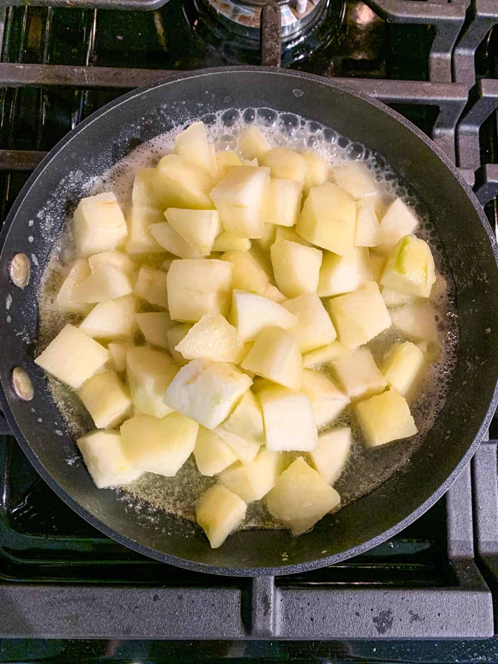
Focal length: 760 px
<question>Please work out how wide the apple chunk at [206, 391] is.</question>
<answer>3 cm</answer>
